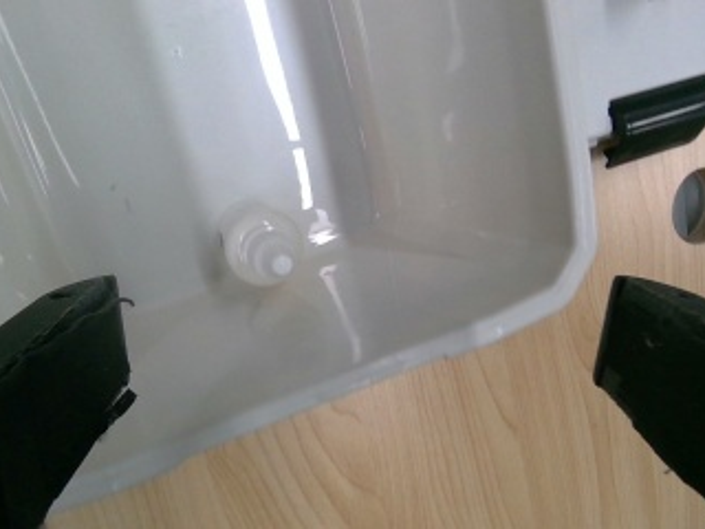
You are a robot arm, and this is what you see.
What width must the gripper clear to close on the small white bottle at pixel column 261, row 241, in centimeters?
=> 3.8 cm
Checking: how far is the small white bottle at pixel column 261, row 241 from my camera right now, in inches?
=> 9.2 in
